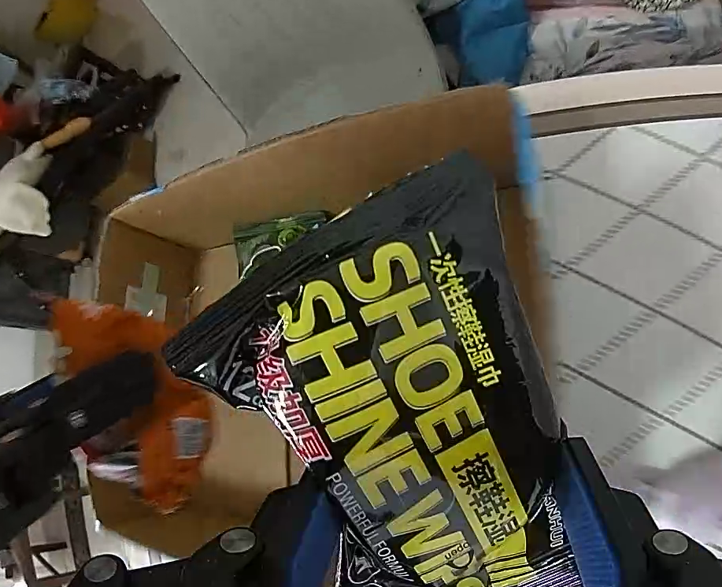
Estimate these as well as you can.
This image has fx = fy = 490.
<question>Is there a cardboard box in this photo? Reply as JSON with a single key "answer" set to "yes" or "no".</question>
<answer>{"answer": "yes"}</answer>
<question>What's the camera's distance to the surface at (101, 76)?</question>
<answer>169.3 cm.</answer>
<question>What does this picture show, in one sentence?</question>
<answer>A gripper holds a black packet with yellow lettering above an open cardboard box, with an orange packet off to the left.</answer>
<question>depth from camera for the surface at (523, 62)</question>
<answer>73.4 cm.</answer>
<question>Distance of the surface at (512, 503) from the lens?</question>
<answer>9.0 cm.</answer>
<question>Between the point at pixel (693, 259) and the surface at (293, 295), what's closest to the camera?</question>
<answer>The surface at (293, 295).</answer>
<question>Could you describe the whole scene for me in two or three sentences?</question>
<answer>A black packet with yellow English and Chinese lettering is held in front of the camera, over an open cardboard box with a green packet inside. A blurry orange packet is at the left next to a dark gripper-like object, and a white surface with a grid of dark lines is on the right. The background is cluttered, with a pale glove-like item at the left and blue and grey material at the top.</answer>
